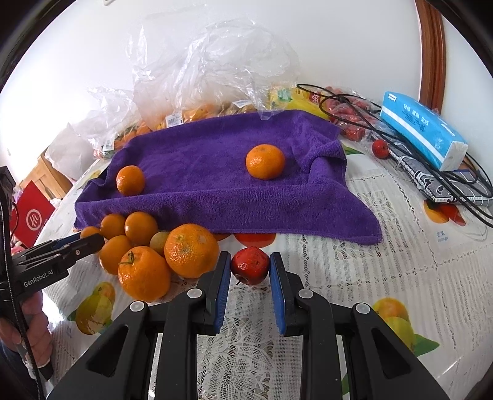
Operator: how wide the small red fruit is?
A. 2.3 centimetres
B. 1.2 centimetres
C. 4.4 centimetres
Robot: A
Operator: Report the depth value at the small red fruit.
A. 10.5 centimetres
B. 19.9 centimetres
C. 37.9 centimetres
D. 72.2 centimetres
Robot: A
